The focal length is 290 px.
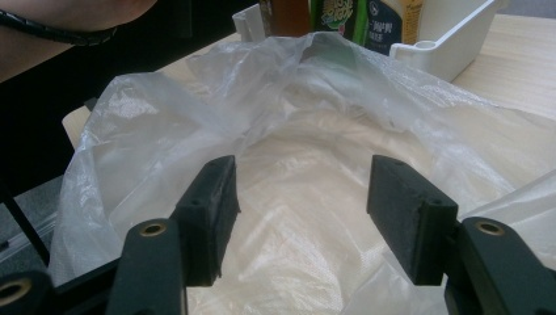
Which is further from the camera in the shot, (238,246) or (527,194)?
(238,246)

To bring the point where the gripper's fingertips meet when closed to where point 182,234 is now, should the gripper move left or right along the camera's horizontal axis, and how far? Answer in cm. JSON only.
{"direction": "left", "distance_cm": 3.2}

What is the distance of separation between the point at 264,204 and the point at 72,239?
0.140 m

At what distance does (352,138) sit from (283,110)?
75 millimetres

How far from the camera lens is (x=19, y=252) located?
43.89 inches

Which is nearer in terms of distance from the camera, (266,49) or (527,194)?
(527,194)

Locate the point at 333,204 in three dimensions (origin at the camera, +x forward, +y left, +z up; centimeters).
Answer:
(24.1, -4.7, -3.9)

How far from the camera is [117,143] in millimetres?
201

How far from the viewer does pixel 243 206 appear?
258mm

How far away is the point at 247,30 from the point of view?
1.336ft

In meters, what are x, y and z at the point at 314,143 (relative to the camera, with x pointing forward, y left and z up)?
(0.297, -0.038, 0.014)

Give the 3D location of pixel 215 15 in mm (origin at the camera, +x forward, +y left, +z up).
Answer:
(1203, 263, 605)

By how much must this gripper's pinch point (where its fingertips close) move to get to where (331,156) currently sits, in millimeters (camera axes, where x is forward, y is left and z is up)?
(168, -44, 7)

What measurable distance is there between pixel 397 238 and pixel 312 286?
0.437ft

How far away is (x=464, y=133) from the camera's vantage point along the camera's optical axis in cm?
16.4

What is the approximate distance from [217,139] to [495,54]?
0.368m

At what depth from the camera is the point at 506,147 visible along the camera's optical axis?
0.148m

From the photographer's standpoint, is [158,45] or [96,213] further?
[158,45]

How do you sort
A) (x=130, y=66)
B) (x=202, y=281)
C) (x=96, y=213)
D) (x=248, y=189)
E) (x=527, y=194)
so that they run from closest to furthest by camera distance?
(x=202, y=281) → (x=527, y=194) → (x=96, y=213) → (x=248, y=189) → (x=130, y=66)

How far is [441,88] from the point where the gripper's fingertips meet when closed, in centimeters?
11.0

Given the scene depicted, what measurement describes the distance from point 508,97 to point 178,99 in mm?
327

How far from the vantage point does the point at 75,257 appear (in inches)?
6.09

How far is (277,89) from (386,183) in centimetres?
18.0

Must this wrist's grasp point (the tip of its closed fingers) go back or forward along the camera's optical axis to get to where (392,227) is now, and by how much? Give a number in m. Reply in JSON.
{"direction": "back", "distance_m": 0.027}

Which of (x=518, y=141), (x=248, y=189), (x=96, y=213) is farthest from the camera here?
(x=248, y=189)

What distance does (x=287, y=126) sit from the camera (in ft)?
0.937

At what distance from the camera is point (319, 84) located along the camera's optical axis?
272 mm
